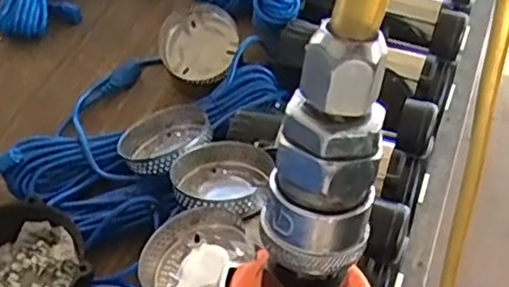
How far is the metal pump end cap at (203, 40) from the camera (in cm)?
85.3
